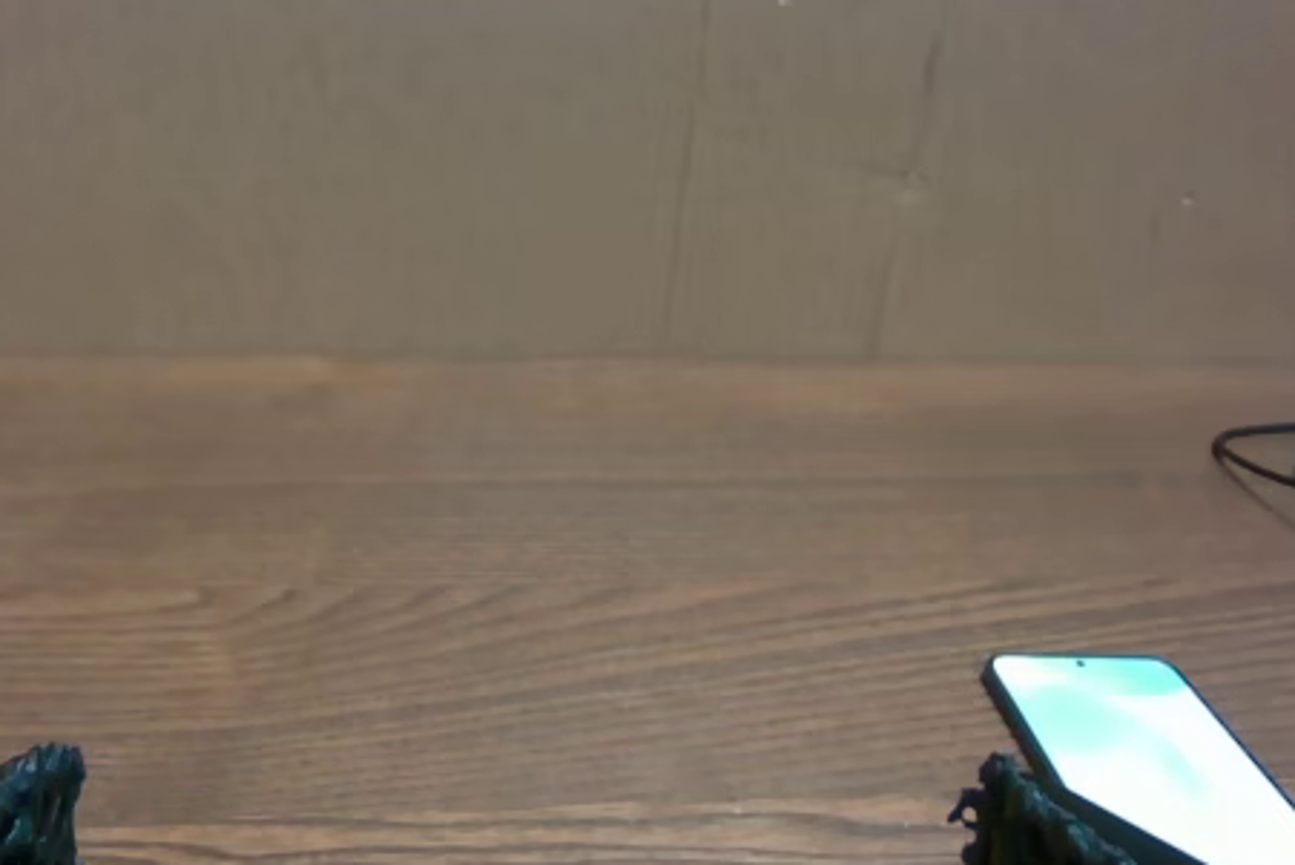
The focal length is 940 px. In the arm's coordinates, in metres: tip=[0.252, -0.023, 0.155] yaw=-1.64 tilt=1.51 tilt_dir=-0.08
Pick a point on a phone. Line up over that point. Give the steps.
Phone: at (1121, 734)
Where the gripper would land: below the picture
Offset right in the picture ≈ 0.217 m
Offset up in the picture ≈ 0.175 m
Picture right, in the arm's axes = (cos(yaw), sin(yaw)) = (cos(-1.64), sin(-1.64)) = (-0.069, -0.998)
Picture up, in the arm's axes = (-sin(yaw), cos(yaw)) = (0.998, -0.069)
Move = offset right × picture right + offset up × picture up = 0.217 × (-0.069, -0.998) + 0.175 × (0.998, -0.069) = (0.160, -0.229) m
Target = tip + move = (0.252, -0.023) + (0.160, -0.229) = (0.412, -0.252) m
Length of the move = √(0.160² + (-0.229)²) = 0.279 m
Lined up to begin with (within 0.02 m)? 0.279 ≥ 0.02, so no
